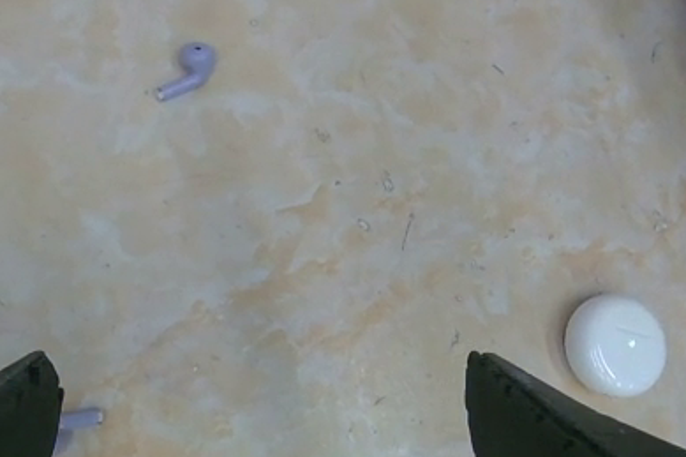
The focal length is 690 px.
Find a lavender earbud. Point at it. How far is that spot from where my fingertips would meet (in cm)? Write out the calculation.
Where the fingertips would meet: pixel (263, 372), depth ≈ 14.9 cm
Lavender earbud: pixel (198, 57), depth ≈ 30.8 cm
Forward = object depth − fingertip depth = 30.8 − 14.9 = 15.9 cm
Right of the fingertips ≈ -2.8 cm
Down from the fingertips ≈ -12.0 cm
Total distance = √(forward² + right² + down²) = √(15.9² + (-2.8)² + (-12.0)²) = 20.1 cm
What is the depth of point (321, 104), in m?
0.33
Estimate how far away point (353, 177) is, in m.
0.32
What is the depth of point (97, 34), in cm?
30.7
